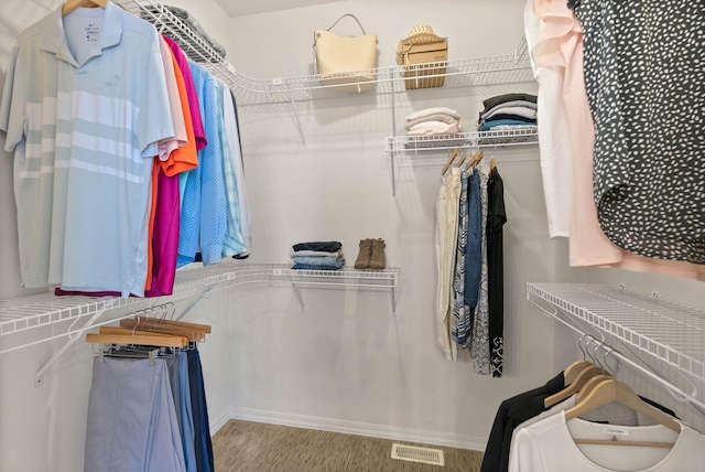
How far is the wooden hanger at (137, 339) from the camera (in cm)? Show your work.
Opposite edges: (85, 337), (188, 341)
Real span ≈ 34.8 cm
Span in pixels = √((188 − 85)² + (341 − 337)²) = 103 px
Focal length ≈ 350 px
Depth = focal length × real span / span in pixels = 350 × 34.8 / 103 = 118.3 cm
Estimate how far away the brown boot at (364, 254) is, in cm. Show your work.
Opposite edges: (367, 238), (360, 269)
Real span ≈ 18.8 cm
Span in pixels = √((367 − 360)² + (269 − 238)²) = 32 px
Depth = focal length × real span / span in pixels = 350 × 18.8 / 32 = 205.6 cm
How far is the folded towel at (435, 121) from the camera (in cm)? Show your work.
Opposite edges: (405, 128), (458, 120)
Real span ≈ 28.2 cm
Span in pixels = √((458 − 405)² + (128 − 120)²) = 54 px
Depth = focal length × real span / span in pixels = 350 × 28.2 / 54 = 182.8 cm
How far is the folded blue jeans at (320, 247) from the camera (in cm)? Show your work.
Opposite edges: (292, 247), (341, 247)
Real span ≈ 29.3 cm
Span in pixels = 341 − 292 = 49 px
Depth = focal length × real span / span in pixels = 350 × 29.3 / 49 = 209.3 cm
